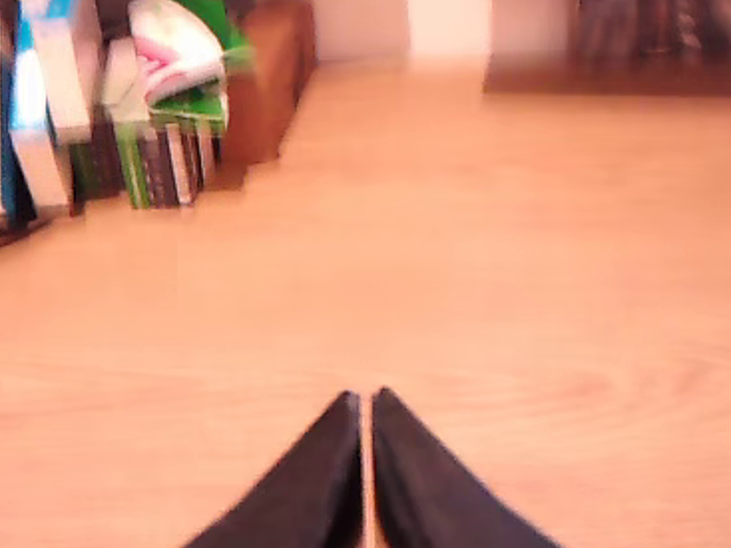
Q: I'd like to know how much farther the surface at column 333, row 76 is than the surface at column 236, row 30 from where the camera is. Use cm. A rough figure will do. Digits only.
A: 13
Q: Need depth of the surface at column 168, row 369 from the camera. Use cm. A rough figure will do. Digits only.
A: 34
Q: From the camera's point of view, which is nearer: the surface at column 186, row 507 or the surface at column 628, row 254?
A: surface at column 186, row 507
